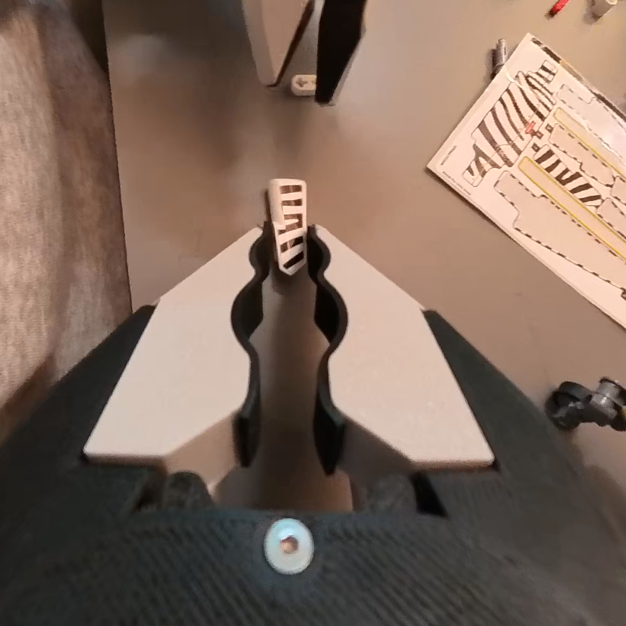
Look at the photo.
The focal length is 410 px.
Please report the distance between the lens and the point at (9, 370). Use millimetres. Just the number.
122
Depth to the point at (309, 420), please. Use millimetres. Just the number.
147
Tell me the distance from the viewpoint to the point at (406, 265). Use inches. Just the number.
6.5
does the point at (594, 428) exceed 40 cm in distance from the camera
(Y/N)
N
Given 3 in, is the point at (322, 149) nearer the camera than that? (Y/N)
N
